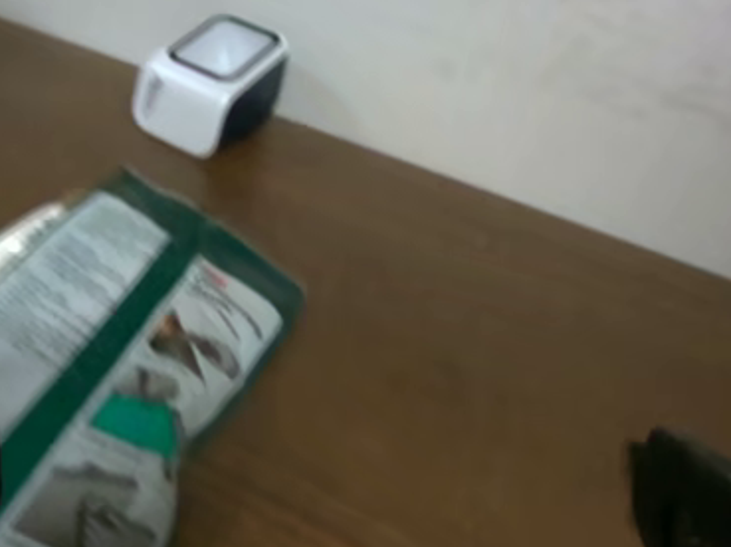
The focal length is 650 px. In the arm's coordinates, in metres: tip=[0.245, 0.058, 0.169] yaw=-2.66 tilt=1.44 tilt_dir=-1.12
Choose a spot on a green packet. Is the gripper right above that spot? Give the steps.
Green packet: at (105, 347)
Spot straight below the gripper: below the picture
Offset right in the picture ≈ -0.064 m
Offset up in the picture ≈ 0.159 m
Picture right, in the arm's axes = (cos(yaw), sin(yaw)) = (cos(-2.66), sin(-2.66)) = (-0.886, -0.463)
Picture up, in the arm's axes = (-sin(yaw), cos(yaw)) = (0.463, -0.886)
Move = offset right * picture right + offset up * picture up = -0.064 * (-0.886, -0.463) + 0.159 * (0.463, -0.886) = (0.130, -0.111) m
Goal = tip + move = (0.245, 0.058) + (0.130, -0.111) = (0.375, -0.053) m
Distance to move = sqrt(0.130^2 + (-0.111)^2) = 0.171 m
Lined up (within 0.02 m)? 0.171 >= 0.02, so no
